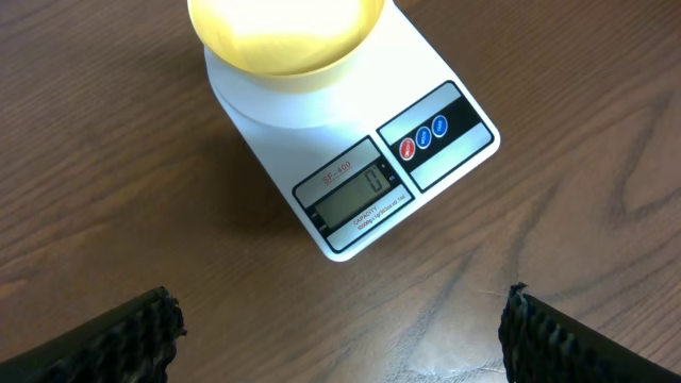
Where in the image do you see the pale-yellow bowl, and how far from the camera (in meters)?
[284,34], 0.238 meters

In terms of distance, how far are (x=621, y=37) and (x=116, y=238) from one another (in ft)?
1.391

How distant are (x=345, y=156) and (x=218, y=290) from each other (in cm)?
13.3

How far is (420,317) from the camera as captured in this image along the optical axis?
0.239 m

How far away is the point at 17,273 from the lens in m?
0.258

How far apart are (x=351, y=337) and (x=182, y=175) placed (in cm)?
17.6

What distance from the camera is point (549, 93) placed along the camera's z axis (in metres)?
0.266

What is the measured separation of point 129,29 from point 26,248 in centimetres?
19.6

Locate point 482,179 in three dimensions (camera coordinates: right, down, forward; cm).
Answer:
(10.3, -1.0, 25.5)

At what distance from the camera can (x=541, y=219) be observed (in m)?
0.248

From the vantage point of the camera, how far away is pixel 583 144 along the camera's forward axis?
0.842 feet

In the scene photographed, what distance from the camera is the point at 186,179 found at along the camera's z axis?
0.872 ft

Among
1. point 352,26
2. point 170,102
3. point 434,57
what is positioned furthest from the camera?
point 170,102

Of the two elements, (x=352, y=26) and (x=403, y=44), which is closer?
(x=352, y=26)

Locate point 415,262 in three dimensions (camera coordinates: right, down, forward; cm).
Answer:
(5.1, 5.0, 24.6)

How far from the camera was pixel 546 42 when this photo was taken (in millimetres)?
274

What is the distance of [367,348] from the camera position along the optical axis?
237 mm

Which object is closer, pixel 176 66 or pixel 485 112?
pixel 485 112

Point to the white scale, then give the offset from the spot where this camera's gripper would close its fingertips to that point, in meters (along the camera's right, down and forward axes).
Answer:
(442, 127), offset (0.071, -0.080, 0.149)
